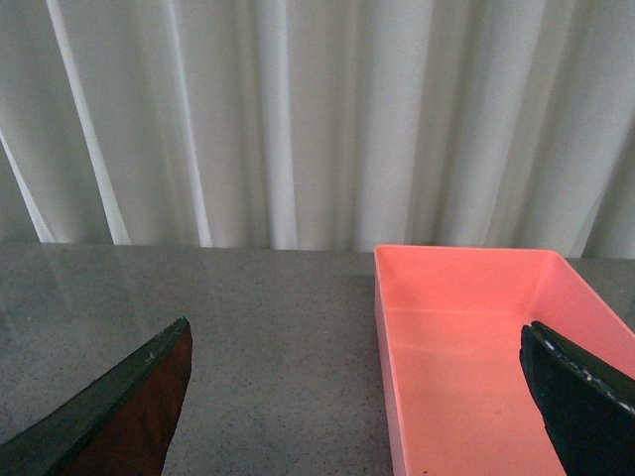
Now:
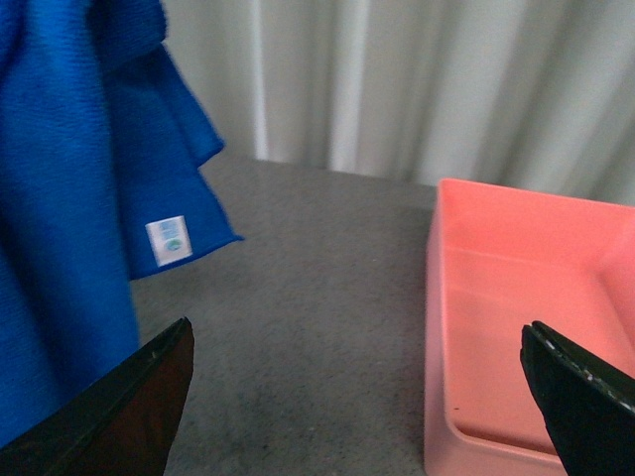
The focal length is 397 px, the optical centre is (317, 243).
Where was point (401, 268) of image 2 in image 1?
[352, 336]
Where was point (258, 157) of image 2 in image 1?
[202, 245]
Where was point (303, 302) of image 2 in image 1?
[259, 386]
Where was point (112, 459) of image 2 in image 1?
on the gripper
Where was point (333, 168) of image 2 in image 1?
[277, 247]
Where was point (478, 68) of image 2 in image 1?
[393, 145]
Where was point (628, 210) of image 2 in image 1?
[542, 253]
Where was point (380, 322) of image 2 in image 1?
[339, 394]
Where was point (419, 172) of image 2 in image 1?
[358, 240]
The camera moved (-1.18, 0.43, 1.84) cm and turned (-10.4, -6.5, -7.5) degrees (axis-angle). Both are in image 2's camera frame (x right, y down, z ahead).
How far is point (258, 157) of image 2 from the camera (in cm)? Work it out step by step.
Same point in image 1: (202, 245)
Lens distortion: small
With the camera's turn undone = (202, 245) rotated by (10.4, 6.5, 7.5) degrees = (253, 161)
Disparity in x = 253 - 258 = -5 px, too small to triangulate
Depth ≈ 73.0 cm
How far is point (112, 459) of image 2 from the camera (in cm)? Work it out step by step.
Same point in image 1: it moves with the camera, so can't triangulate
Depth ≈ 6.8 cm
